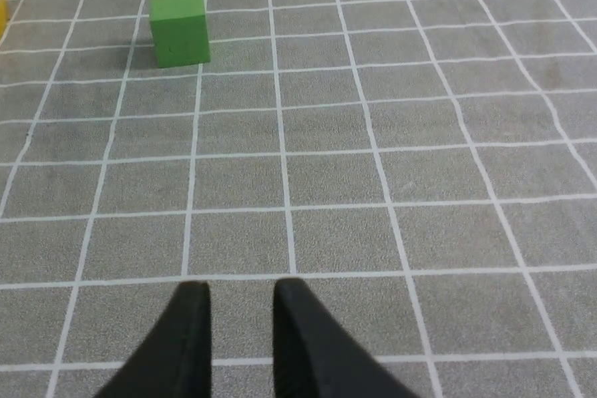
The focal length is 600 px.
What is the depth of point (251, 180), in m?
0.308
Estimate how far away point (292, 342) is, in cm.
9.2
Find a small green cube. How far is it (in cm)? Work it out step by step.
Pixel: (176, 15)
Edge pixels: (151, 31), (206, 26)
Apparent size = sqrt((206 - 151)**2 + (31 - 26)**2) = 55 px
Actual size ~ 3.4 cm
Depth = focal length * actual size / apparent size = 600 * 3.4 / 55 = 37.1 cm
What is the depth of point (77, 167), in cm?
32.6
